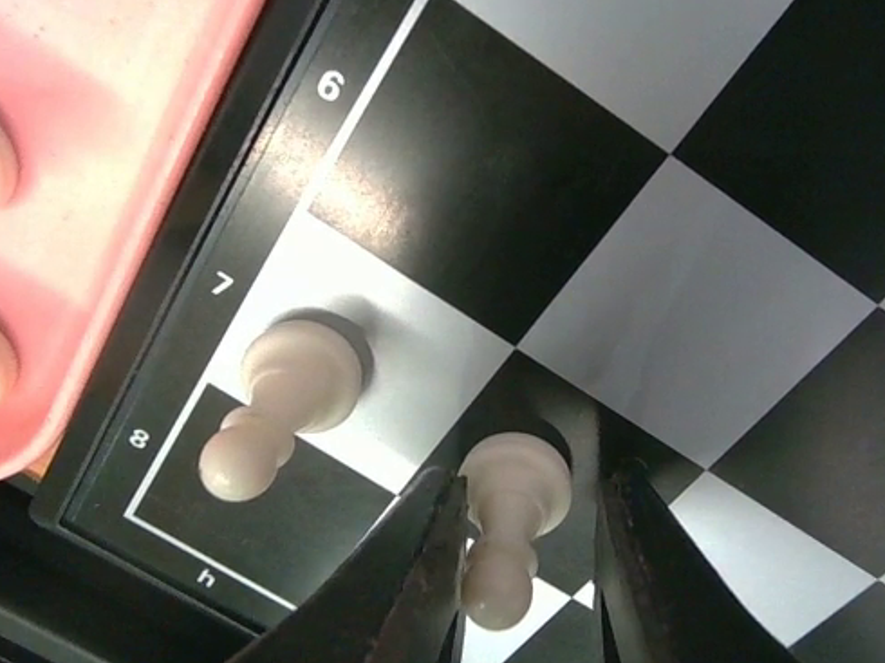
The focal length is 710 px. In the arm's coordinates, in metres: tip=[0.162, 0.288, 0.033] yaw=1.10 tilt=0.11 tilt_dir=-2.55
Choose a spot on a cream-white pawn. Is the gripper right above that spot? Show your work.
Cream-white pawn: pixel (519, 477)
Where the gripper would land: (538, 509)
Offset right in the image ≈ -0.002 m
Offset up in the image ≈ 0.006 m
Image right, in the arm's axes = (cos(yaw), sin(yaw)) = (cos(1.10), sin(1.10)) = (0.454, 0.891)
Image up, in the arm's axes = (-sin(yaw), cos(yaw)) = (-0.891, 0.454)
Move = offset right · image right + offset up · image up = -0.002 · (0.454, 0.891) + 0.006 · (-0.891, 0.454) = (-0.006, 0.001) m
Target = tip + move = (0.162, 0.288) + (-0.006, 0.001) = (0.156, 0.289) m
Distance to move = √((-0.006)² + 0.001²) = 0.006 m
Lined up (within 0.02 m)? 0.006 < 0.02, so yes
